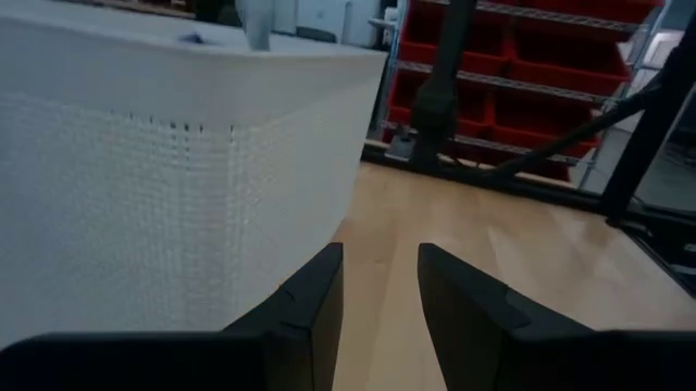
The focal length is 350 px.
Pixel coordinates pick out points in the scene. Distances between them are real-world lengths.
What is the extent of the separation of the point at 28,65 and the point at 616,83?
6.553 feet

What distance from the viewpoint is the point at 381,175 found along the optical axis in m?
0.655

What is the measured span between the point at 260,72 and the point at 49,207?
109mm

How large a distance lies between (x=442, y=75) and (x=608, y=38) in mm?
1491

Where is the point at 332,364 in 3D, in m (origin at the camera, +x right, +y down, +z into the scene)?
(-0.005, 0.042, 0.088)

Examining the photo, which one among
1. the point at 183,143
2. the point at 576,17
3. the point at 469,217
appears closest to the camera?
the point at 183,143

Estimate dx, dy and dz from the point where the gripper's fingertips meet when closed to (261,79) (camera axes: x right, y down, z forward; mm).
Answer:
(-43, -64, 22)

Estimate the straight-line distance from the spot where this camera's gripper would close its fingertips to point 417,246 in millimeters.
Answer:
312

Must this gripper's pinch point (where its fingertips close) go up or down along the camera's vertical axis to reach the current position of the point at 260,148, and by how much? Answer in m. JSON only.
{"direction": "up", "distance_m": 0.040}

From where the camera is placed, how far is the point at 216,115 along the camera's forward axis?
123mm

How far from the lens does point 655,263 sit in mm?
490

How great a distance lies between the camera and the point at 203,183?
133 mm

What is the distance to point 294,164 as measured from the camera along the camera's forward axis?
0.198m

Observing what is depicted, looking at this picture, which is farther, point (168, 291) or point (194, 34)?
point (194, 34)

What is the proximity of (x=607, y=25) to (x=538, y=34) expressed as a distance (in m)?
0.274

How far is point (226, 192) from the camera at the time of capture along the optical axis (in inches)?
5.49

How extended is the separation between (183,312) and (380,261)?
9.38 inches

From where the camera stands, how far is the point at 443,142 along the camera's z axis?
0.708 meters

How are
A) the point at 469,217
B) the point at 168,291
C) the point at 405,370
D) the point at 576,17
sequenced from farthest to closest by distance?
the point at 576,17
the point at 469,217
the point at 405,370
the point at 168,291

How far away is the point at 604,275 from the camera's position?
0.425 meters

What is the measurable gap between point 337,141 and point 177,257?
0.530ft

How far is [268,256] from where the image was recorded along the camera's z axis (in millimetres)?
201

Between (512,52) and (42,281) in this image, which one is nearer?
(42,281)

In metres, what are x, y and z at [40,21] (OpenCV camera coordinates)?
(-0.102, -0.058, 0.115)

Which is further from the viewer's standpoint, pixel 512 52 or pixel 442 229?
pixel 512 52

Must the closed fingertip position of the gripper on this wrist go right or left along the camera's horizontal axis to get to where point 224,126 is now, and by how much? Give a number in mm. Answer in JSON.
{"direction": "left", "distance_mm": 56}

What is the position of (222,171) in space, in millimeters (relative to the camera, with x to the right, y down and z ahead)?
(-49, -11, 134)
